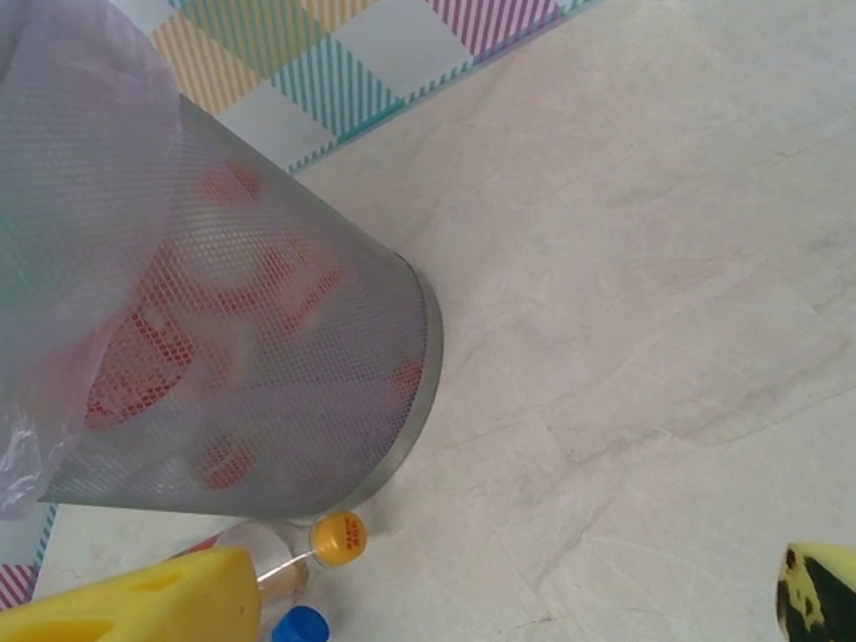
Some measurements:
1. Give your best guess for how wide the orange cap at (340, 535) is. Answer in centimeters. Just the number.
2.9
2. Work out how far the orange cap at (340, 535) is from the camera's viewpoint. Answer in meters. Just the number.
0.371
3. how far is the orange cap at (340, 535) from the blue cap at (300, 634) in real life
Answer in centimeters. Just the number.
6.1
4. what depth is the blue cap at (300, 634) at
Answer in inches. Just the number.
14.4
